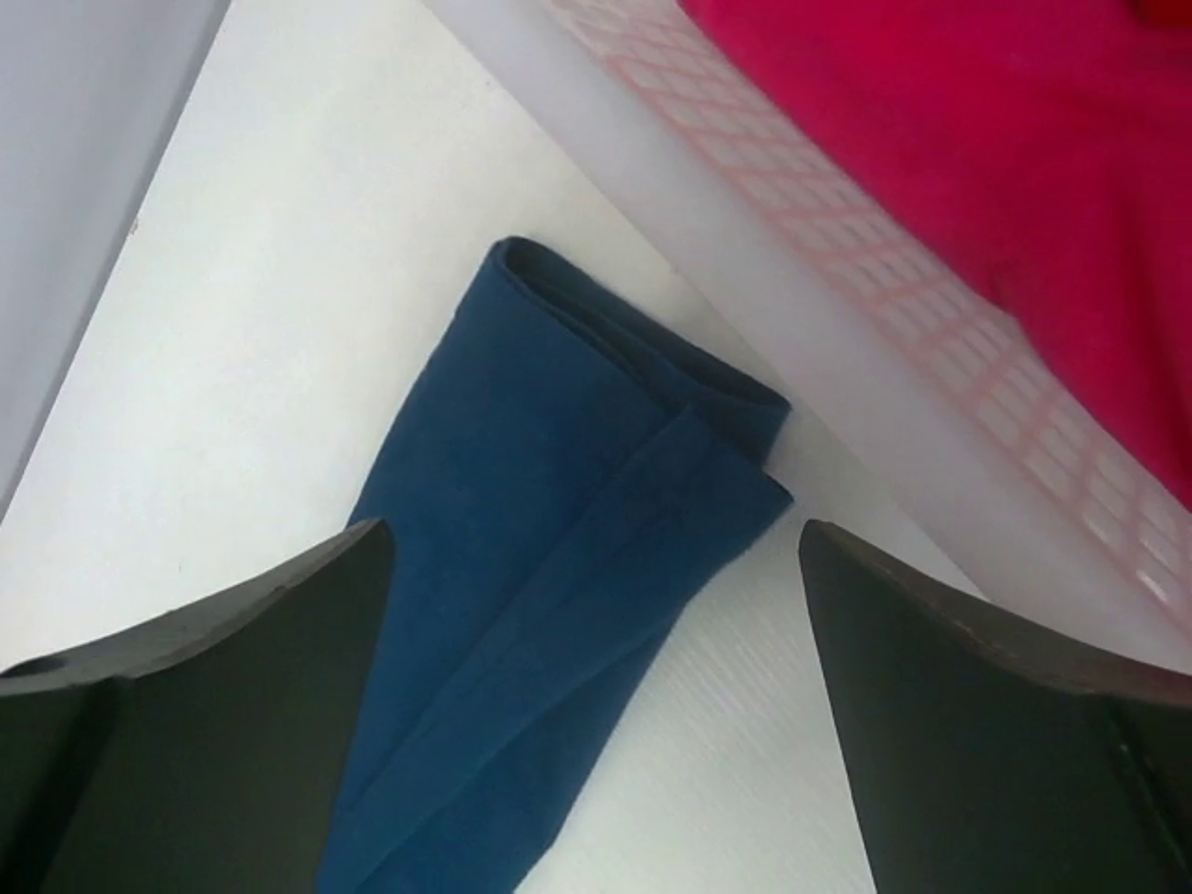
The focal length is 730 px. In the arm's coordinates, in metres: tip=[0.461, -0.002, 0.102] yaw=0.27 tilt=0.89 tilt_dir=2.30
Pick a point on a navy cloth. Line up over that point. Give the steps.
Navy cloth: pixel (565, 483)
Going straight down, the gripper lands at: (726, 487)
Gap right in the picture ≈ -0.058 m
Gap up in the picture ≈ -0.003 m
Picture right, in the arm's axes = (cos(yaw), sin(yaw)) = (cos(0.27), sin(0.27)) = (0.964, 0.267)
Picture up, in the arm's axes = (-sin(yaw), cos(yaw)) = (-0.267, 0.964)
Move = gap right * picture right + gap up * picture up = -0.058 * (0.964, 0.267) + (-0.003) * (-0.267, 0.964) = (-0.055, -0.018) m
Target = tip + move = (0.461, -0.002) + (-0.055, -0.018) = (0.406, -0.020) m
Length of the move = sqrt((-0.055)^2 + (-0.018)^2) = 0.058 m
Lined up to begin with (within 0.02 m)? 0.058 >= 0.02, so no
